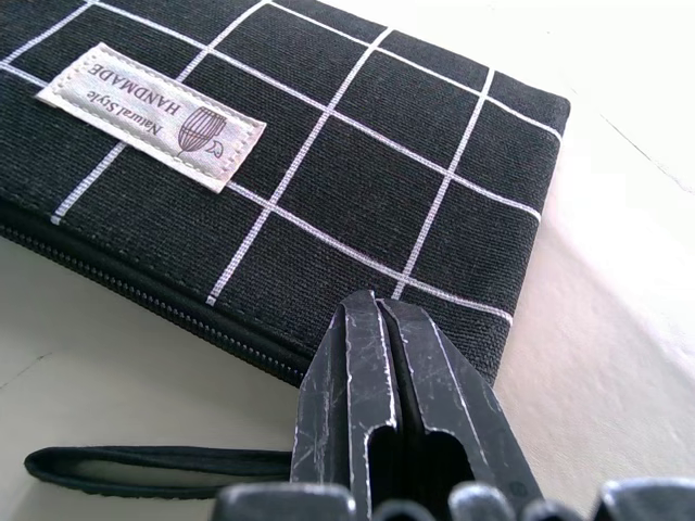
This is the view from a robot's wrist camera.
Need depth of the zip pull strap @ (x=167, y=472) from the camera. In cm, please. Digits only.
9.0
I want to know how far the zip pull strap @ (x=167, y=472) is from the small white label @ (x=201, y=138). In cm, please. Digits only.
8.1
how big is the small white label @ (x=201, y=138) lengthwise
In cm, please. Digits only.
5.6
